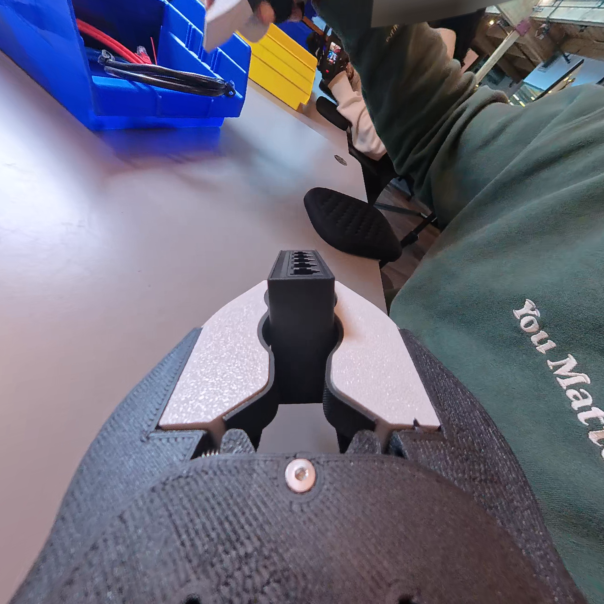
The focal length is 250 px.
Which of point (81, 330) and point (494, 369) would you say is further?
point (494, 369)

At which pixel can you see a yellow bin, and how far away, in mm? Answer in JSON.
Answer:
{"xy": [281, 68], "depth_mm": 651}

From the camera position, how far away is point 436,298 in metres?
0.280

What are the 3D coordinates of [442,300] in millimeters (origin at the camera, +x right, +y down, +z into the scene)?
(151, -2, 273)

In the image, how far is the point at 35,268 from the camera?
16.3 centimetres

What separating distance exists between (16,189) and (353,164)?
1.909 ft

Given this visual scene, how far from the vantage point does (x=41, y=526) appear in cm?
11.1

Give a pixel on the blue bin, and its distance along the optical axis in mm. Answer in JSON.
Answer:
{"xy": [170, 98], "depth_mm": 269}

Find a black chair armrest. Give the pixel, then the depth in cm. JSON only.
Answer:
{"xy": [349, 225], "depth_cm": 37.7}

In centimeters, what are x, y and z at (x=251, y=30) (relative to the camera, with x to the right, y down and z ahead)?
(-5.0, -27.2, 25.3)

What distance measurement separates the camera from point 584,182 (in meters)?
0.221

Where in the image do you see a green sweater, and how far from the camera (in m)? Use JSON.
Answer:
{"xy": [490, 228], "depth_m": 0.270}

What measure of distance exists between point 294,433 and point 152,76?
1.139ft

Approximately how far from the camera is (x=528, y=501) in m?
0.050

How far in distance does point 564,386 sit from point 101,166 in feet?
1.326

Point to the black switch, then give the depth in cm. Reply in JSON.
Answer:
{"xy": [302, 327], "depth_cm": 9.3}

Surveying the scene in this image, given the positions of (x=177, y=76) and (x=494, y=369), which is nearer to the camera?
(x=494, y=369)

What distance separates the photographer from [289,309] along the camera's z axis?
0.298 feet

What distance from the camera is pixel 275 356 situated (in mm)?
98

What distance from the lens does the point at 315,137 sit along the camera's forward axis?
0.573 metres

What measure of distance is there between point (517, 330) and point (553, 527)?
12.3 centimetres

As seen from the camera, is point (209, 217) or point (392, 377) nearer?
point (392, 377)
